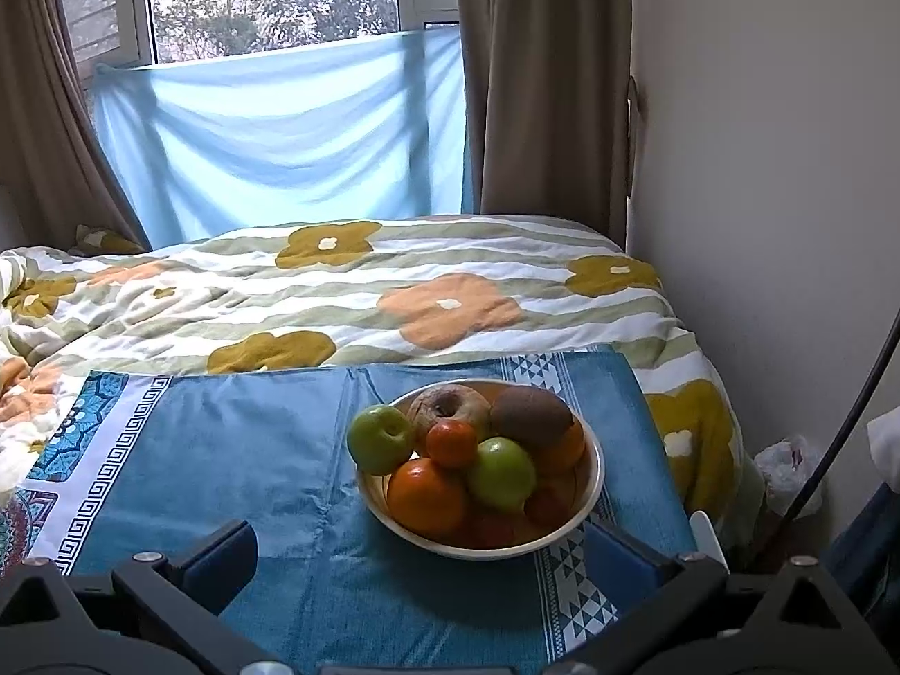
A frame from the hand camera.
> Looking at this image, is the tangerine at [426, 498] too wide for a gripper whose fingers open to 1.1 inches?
Yes
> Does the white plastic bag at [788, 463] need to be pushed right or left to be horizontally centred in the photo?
Left
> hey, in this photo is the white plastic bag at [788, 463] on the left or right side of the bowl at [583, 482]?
Right
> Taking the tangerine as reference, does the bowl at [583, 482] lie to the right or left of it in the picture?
Right
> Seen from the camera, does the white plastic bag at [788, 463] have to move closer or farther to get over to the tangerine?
Closer
